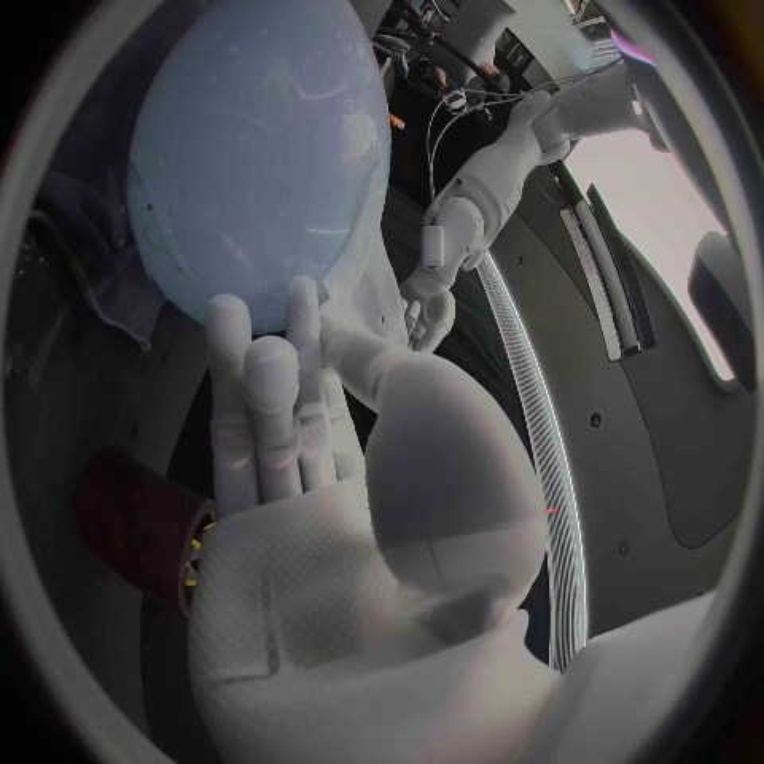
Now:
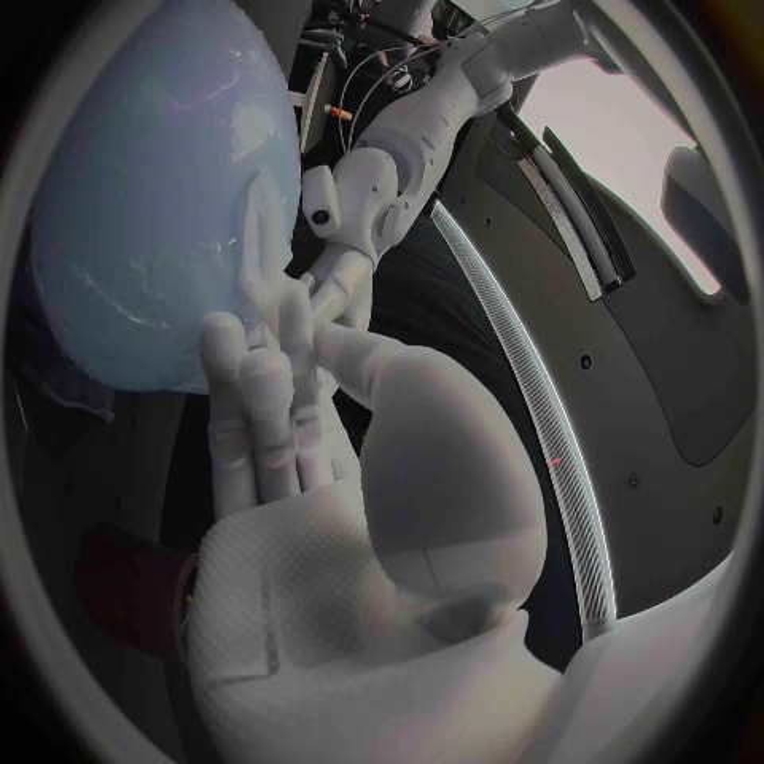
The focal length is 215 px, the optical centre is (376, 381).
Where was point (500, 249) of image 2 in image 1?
[529, 289]
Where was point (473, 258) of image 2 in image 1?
[501, 292]
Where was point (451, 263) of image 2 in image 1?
[479, 292]
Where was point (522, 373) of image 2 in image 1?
[532, 416]
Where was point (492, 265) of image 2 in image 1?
[519, 303]
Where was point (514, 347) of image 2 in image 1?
[528, 389]
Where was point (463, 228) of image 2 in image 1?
[496, 260]
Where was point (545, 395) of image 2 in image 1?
[550, 443]
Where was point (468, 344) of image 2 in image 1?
[484, 375]
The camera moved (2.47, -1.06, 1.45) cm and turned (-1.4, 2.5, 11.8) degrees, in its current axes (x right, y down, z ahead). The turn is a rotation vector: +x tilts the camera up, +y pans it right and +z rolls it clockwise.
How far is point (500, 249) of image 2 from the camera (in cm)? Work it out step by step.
Same point in image 1: (529, 289)
Lens distortion: too large to triangulate
Depth ≈ 152.1 cm
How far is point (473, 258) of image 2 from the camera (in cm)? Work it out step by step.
Same point in image 1: (501, 292)
Lens distortion: too large to triangulate
Depth ≈ 179.7 cm
